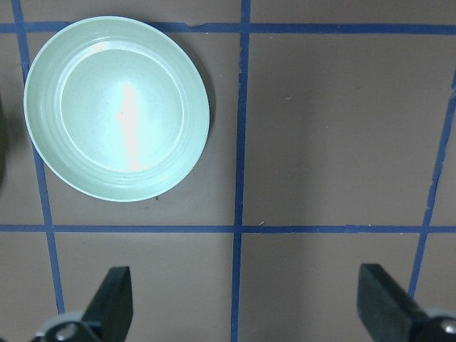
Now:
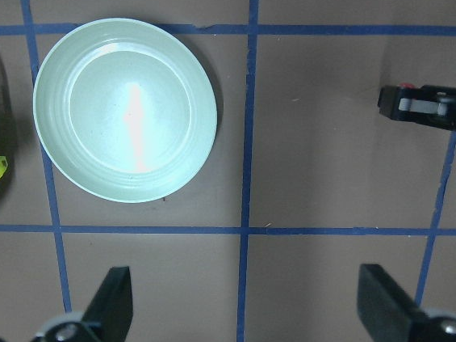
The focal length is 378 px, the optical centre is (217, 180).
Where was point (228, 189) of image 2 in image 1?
[221, 188]
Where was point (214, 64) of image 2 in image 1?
[206, 62]
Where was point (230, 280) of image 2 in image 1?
[224, 279]
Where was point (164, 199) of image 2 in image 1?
[157, 198]
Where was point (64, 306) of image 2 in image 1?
[57, 307]
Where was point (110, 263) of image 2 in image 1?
[105, 262]
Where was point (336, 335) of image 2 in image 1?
[329, 333]
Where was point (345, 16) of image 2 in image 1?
[336, 15]
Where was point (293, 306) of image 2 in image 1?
[287, 304]
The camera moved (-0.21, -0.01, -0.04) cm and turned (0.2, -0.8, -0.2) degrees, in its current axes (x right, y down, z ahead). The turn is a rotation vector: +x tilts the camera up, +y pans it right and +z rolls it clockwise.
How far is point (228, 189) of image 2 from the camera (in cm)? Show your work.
In image 1: (221, 188)
Lens distortion: small
Without the rotation = (221, 188) rotated by (-0.2, 0.8, 0.2) degrees = (226, 189)
Disparity in x = 226 - 228 = -2 px, too small to triangulate
Depth ~ 45.9 cm
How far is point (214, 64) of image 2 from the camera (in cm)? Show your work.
In image 1: (206, 62)
Lens distortion: small
Without the rotation = (206, 62) rotated by (-0.2, 0.8, 0.2) degrees = (212, 63)
Disparity in x = 212 - 214 = -2 px, too small to triangulate
Depth ~ 41.1 cm
